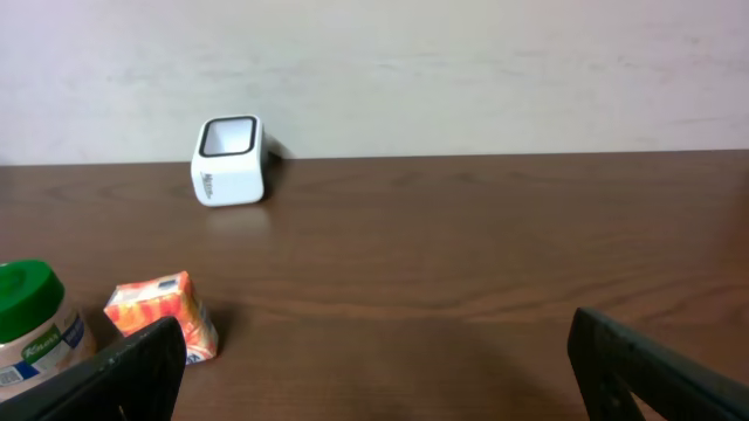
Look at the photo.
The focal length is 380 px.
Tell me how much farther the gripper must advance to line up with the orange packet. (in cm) Estimated 13.2 cm.
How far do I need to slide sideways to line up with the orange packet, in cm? Estimate: 15.3 cm left.
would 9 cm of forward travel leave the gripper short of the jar yes
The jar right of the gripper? no
